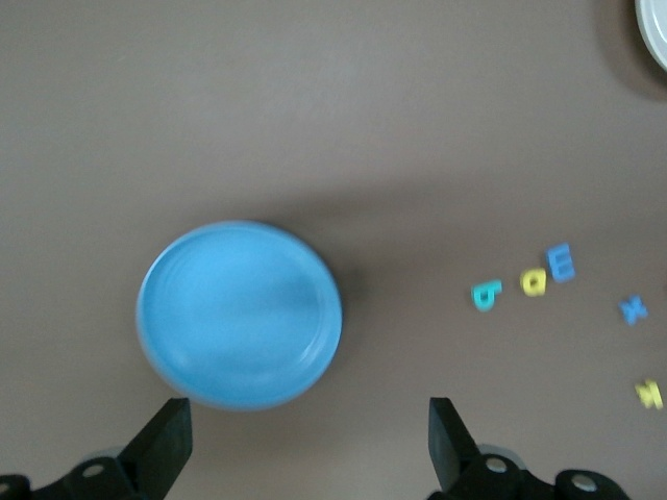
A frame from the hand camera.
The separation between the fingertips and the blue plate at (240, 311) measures twenty-six centimetres.
